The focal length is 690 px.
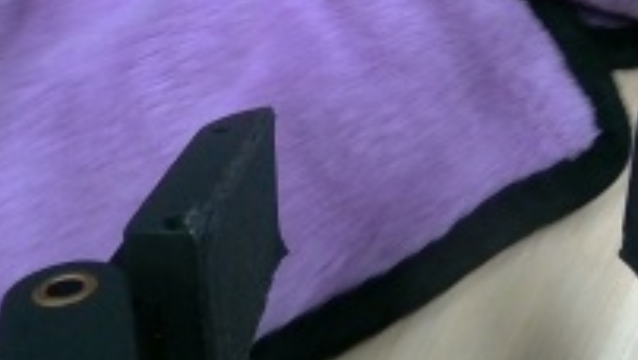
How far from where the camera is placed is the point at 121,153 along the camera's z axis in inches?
5.79

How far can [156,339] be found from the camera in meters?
0.07

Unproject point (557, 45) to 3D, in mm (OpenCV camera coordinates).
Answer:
(52, -29, 143)

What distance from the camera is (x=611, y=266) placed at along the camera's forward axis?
0.13m

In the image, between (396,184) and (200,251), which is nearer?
(200,251)

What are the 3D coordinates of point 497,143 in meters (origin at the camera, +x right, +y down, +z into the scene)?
(0.037, -0.008, 0.139)

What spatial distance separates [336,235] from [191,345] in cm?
6.5

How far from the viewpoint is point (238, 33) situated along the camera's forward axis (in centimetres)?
15.8

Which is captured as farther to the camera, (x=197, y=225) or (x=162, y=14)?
(x=162, y=14)

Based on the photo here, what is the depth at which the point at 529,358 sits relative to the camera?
4.77 inches

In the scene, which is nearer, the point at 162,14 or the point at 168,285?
the point at 168,285

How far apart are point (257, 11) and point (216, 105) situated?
0.088 ft

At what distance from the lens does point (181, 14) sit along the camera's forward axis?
161mm

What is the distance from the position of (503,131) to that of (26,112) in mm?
102

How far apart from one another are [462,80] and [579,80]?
0.03 meters

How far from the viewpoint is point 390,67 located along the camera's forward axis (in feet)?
0.49

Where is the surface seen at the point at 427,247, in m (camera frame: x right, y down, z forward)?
(0.021, 0.013, 0.131)

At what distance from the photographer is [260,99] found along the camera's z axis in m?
0.15

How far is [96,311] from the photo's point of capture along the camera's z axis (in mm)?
66

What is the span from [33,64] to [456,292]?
0.11 m

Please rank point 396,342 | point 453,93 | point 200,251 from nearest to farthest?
point 200,251, point 396,342, point 453,93

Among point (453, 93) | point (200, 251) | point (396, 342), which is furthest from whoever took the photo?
point (453, 93)

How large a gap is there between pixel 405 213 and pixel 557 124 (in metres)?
0.04
